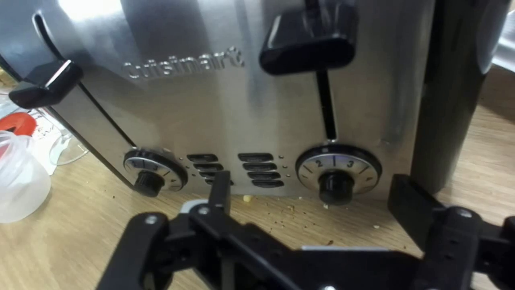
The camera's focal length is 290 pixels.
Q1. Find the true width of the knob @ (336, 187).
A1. 2 cm

